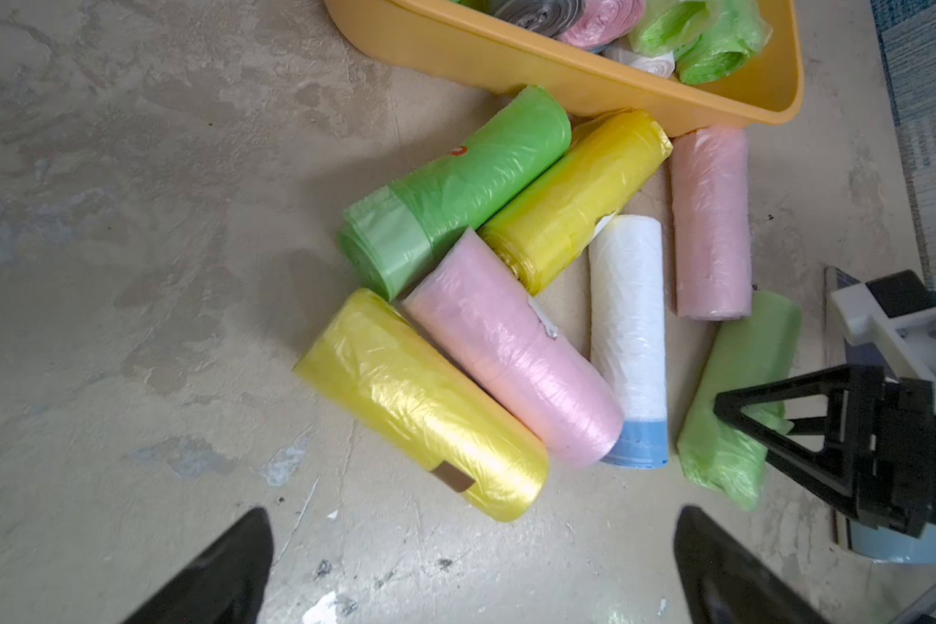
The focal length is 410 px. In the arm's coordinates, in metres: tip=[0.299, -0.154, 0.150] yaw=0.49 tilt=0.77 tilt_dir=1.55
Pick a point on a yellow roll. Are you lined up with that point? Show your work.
Yellow roll: at (423, 403)
Going straight down, the gripper lands at: (365, 441)
Gap right in the picture ≈ 0.016 m
Gap up in the picture ≈ 0.020 m
Picture right, in the arm's axes = (cos(yaw), sin(yaw)) = (cos(0.49), sin(0.49)) = (0.882, 0.471)
Picture up, in the arm's axes = (-sin(yaw), cos(yaw)) = (-0.471, 0.882)
Move = gap right × picture right + gap up × picture up = 0.016 × (0.882, 0.471) + 0.020 × (-0.471, 0.882) = (0.005, 0.025) m
Goal = tip + move = (0.299, -0.154) + (0.005, 0.025) = (0.304, -0.129) m
Length of the move = √(0.005² + 0.025²) = 0.025 m
Lined up (within 0.02 m)? 0.025 ≥ 0.02, so no
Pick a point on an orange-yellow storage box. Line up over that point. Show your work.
Orange-yellow storage box: at (481, 53)
Going straight down, the gripper lands at: (365, 441)
Gap right in the picture ≈ 0.039 m
Gap up in the picture ≈ 0.181 m
Picture right, in the arm's axes = (cos(yaw), sin(yaw)) = (cos(0.49), sin(0.49)) = (0.882, 0.471)
Picture up, in the arm's axes = (-sin(yaw), cos(yaw)) = (-0.471, 0.882)
Move = gap right × picture right + gap up × picture up = 0.039 × (0.882, 0.471) + 0.181 × (-0.471, 0.882) = (-0.051, 0.178) m
Goal = tip + move = (0.299, -0.154) + (-0.051, 0.178) = (0.248, 0.024) m
Length of the move = √((-0.051)² + 0.178²) = 0.185 m
Lined up already (within 0.02 m)? 0.185 ≥ 0.02, so no
